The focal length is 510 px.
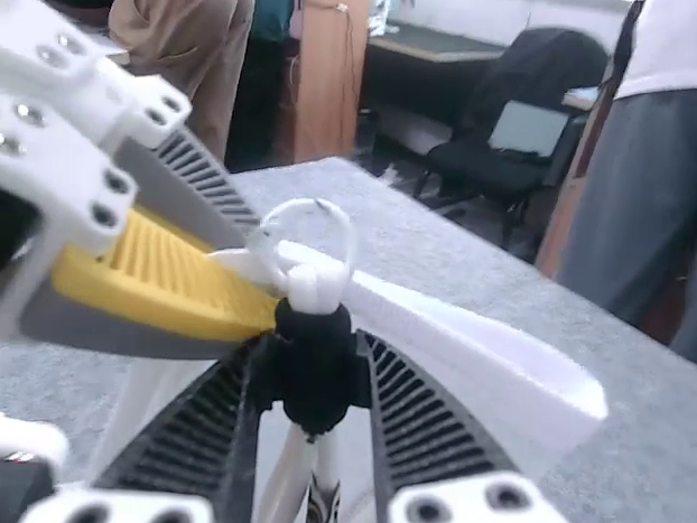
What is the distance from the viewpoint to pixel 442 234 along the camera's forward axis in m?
0.675

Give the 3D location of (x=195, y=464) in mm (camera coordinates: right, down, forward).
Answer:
(-25, 33, 84)

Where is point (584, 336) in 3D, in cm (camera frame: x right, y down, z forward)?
(24.2, 7.7, 52.8)

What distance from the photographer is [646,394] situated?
464mm

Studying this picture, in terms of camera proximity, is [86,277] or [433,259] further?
[433,259]

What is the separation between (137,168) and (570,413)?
0.482 ft

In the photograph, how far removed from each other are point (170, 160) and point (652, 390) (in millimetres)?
488

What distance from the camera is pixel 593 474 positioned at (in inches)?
15.14

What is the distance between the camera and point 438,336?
0.162 m

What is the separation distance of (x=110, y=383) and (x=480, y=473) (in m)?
0.385

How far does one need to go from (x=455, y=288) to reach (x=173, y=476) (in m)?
0.514

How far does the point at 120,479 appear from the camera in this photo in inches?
3.05

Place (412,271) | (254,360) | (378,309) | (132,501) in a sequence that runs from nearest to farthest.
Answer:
(132,501)
(254,360)
(378,309)
(412,271)

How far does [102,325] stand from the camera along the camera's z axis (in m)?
0.098

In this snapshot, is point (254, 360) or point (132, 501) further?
point (254, 360)

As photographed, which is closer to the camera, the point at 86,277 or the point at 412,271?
the point at 86,277

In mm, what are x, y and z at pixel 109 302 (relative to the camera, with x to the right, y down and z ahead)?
(-45, 8, 96)

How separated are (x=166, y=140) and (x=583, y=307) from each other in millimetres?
541

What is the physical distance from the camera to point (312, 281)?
12.1cm

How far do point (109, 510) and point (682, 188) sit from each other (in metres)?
0.905

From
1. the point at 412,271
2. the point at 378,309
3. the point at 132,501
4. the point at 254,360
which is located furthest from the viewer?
the point at 412,271

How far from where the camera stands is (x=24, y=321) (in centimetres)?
9.2

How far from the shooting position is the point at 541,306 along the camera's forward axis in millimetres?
565
